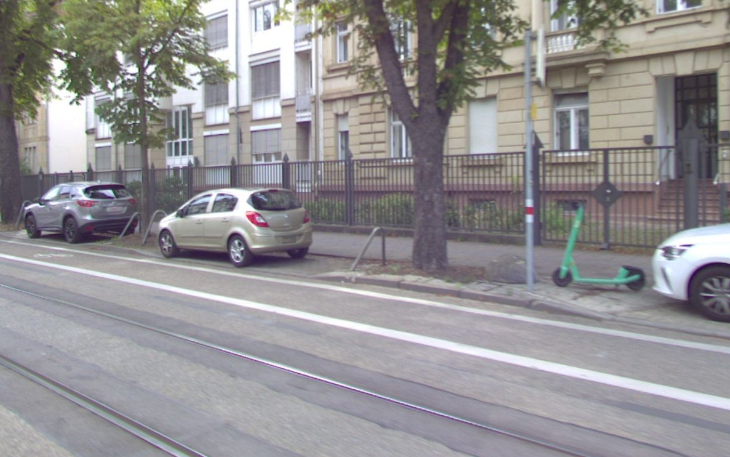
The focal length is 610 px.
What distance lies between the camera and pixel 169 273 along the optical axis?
1062 cm

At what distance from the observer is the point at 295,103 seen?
26.0 metres

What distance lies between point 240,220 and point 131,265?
239cm

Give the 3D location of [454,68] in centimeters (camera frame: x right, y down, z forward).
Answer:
(136, -239, 937)

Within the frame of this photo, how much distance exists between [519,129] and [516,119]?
335 millimetres

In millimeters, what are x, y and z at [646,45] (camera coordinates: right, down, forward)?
(7593, -4802, 16703)

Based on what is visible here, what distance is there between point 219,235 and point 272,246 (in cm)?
116

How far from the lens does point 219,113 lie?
97.8 feet

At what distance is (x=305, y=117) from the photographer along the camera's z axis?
25.7 metres

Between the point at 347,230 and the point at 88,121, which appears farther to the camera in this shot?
the point at 88,121

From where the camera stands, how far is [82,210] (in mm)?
16128

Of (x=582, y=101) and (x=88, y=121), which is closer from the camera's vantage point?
(x=582, y=101)

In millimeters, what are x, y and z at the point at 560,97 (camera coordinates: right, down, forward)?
(5972, -3923, 18901)

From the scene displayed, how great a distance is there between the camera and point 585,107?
18.4 m

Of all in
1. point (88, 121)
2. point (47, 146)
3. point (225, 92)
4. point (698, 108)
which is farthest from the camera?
point (47, 146)

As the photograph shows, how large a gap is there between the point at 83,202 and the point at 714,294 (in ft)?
48.5

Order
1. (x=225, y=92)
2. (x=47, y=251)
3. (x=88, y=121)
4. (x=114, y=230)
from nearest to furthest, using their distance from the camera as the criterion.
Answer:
(x=47, y=251), (x=114, y=230), (x=225, y=92), (x=88, y=121)

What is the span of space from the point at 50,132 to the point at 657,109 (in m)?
41.9

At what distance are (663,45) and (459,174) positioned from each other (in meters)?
7.18

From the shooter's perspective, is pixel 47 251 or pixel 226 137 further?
pixel 226 137

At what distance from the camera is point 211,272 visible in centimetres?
1080

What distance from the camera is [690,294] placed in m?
7.18

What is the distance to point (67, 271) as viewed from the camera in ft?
34.3
